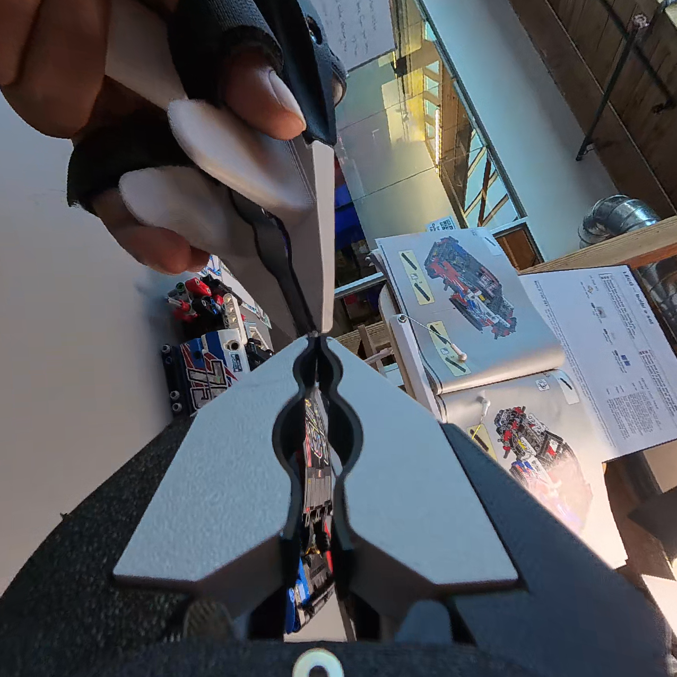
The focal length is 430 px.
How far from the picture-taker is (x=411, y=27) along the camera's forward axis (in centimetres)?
541.9

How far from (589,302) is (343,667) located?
2.439 feet

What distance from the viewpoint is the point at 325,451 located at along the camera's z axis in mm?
313

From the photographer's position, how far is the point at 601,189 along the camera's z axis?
4195 millimetres

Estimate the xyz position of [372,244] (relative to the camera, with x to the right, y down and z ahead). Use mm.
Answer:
(345, -959, 4699)

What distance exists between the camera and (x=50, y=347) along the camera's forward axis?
185 mm

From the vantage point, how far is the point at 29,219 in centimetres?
20.5

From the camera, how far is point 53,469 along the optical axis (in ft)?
0.529

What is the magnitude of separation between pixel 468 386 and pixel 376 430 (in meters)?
0.476

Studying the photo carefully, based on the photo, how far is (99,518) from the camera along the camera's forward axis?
0.068 m

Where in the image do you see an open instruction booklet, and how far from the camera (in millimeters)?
(473, 310), 600 millimeters

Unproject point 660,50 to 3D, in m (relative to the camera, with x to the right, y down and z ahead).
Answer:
(2.450, -2.161, 3.625)

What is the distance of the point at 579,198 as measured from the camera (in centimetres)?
422.3

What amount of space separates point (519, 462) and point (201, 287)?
1.402 feet
